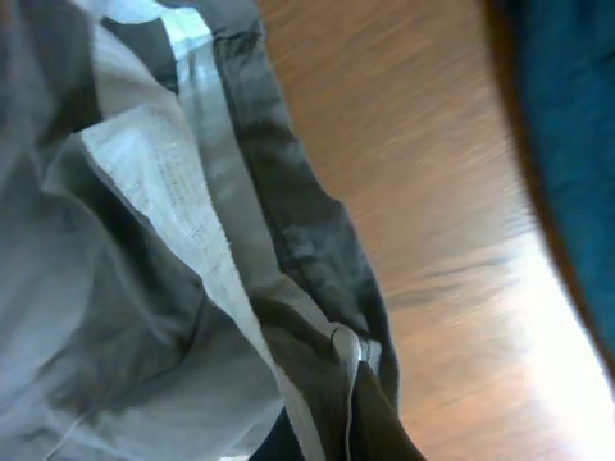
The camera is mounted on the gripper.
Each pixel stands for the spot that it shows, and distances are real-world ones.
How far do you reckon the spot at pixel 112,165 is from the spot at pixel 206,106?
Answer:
That's roughly 6.0 centimetres.
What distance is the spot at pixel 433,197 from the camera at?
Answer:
The camera is 24.3 centimetres from the spot at pixel 433,197.
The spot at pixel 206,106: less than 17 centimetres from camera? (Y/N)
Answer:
N
